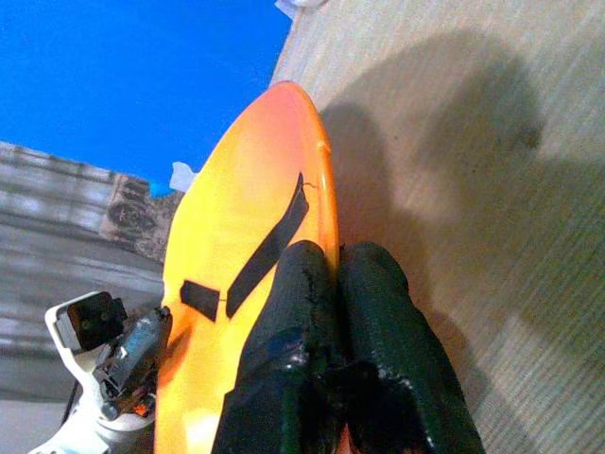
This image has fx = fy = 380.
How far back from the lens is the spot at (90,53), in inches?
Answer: 14 inches
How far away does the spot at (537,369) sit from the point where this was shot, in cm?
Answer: 9 centimetres
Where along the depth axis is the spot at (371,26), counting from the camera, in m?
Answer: 0.21 metres
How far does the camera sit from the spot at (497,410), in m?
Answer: 0.09 metres
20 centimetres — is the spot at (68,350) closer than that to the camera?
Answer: nope
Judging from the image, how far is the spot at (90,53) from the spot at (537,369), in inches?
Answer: 16 inches
